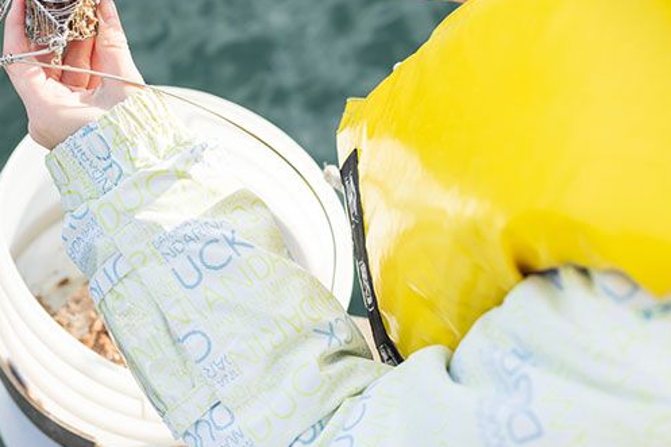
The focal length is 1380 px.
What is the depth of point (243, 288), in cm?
80.8
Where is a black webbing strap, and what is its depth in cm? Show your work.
Location: (365, 261)
Edge pixels: (346, 161), (389, 363)
Span in the image = √((389 - 346)² + (363 - 161)²) = 207 px
Real span ≈ 13.5 cm
Depth = focal length · real span / span in the image = 1380 · 13.5 / 207 = 90.0 cm
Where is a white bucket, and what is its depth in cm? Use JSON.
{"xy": [89, 389], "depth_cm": 107.0}
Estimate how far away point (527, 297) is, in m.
0.70
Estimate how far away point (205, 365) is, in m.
0.80
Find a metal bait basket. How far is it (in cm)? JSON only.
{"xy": [39, 8], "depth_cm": 95.0}
